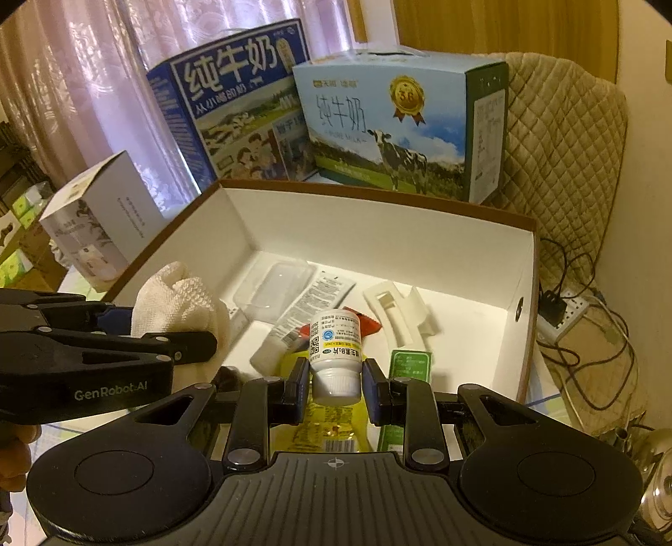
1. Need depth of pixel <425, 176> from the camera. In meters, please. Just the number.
0.348
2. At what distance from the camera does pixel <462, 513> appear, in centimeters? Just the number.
4.0
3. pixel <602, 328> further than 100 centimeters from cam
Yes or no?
No
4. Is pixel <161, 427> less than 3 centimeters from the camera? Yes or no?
No
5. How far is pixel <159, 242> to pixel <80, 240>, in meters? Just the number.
0.204
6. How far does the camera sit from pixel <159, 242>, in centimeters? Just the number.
29.2
